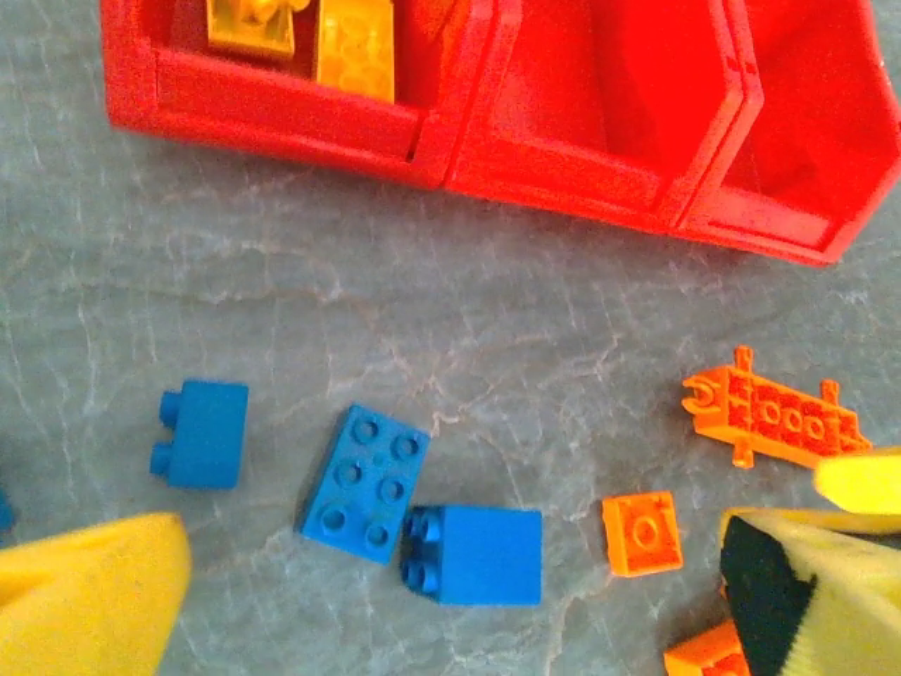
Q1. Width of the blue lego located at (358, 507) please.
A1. ~0.030m

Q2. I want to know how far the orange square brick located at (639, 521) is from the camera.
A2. ~0.240m

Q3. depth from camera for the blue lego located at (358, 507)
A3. ~0.189m

